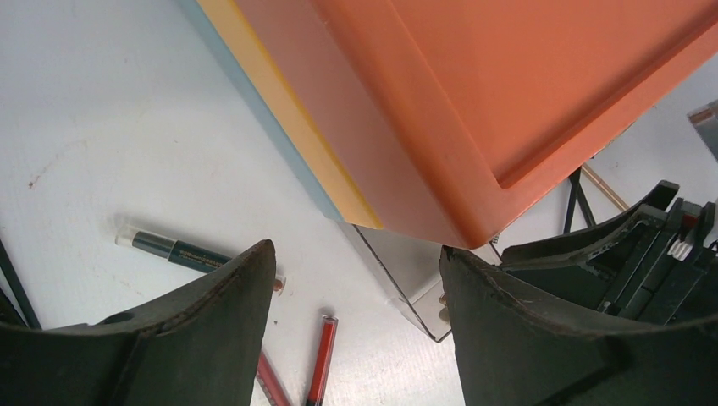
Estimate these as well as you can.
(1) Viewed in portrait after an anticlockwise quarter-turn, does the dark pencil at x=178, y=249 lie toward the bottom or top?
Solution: Bottom.
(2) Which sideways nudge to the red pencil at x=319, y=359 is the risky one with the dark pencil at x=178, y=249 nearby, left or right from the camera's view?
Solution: Left.
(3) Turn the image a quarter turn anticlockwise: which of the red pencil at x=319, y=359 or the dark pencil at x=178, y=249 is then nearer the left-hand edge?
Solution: The dark pencil.
